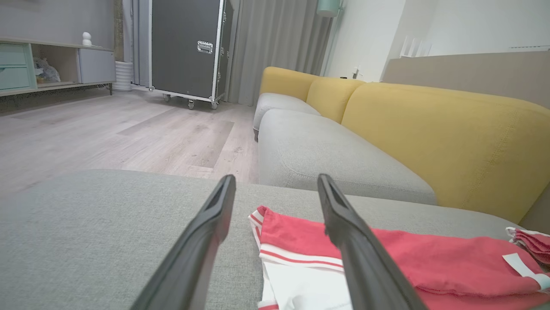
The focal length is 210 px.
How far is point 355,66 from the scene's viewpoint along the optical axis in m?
2.23

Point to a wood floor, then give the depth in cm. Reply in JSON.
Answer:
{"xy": [107, 128], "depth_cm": 146.8}

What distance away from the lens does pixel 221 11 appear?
210.0 cm

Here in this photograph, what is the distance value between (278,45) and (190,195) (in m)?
3.47

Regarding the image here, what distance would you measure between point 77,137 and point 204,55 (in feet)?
4.87

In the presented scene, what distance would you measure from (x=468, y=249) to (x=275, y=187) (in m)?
0.32

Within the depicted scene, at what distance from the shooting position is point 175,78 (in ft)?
7.57

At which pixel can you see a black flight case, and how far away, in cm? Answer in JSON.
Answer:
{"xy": [188, 48], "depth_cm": 220.1}

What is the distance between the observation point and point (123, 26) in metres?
2.55

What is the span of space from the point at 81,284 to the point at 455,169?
3.085 feet

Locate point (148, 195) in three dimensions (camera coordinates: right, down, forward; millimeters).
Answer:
(-195, 49, 320)

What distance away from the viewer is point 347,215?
0.08m

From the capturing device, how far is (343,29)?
2723 millimetres

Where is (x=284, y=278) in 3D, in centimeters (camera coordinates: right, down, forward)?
(1.0, 11.1, 20.2)

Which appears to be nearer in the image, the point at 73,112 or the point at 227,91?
the point at 73,112

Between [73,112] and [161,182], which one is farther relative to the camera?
[73,112]

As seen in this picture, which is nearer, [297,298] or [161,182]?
[297,298]

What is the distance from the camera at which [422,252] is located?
262 millimetres

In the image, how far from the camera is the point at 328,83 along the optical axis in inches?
80.20
